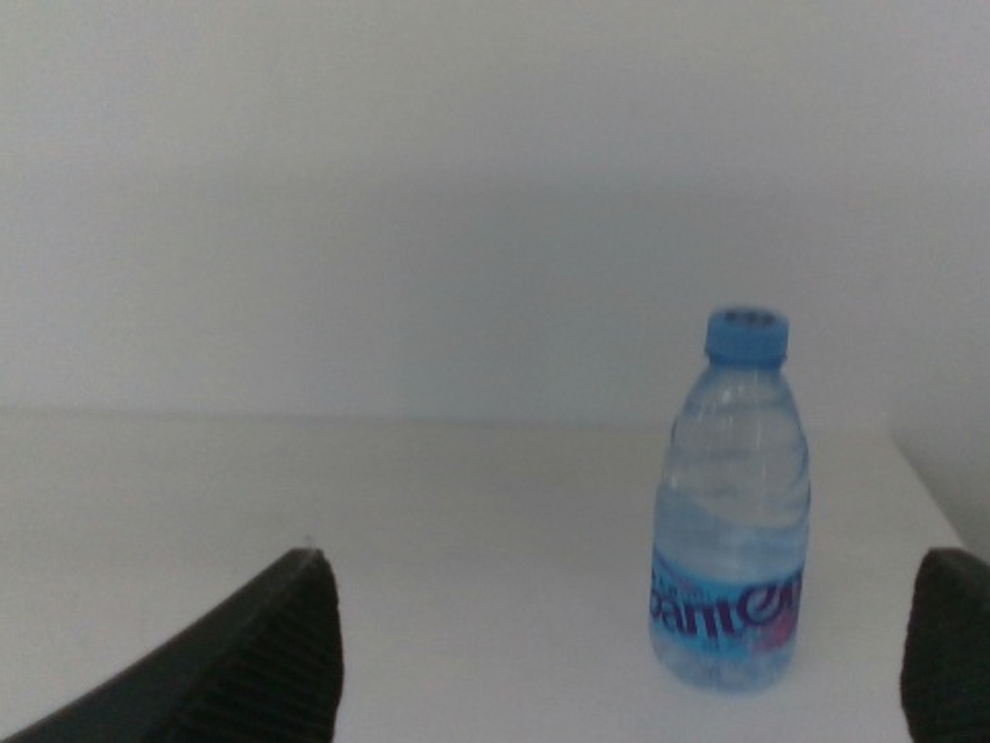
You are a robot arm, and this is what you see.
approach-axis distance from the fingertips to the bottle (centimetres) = 23
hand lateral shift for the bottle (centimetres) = 6 to the right
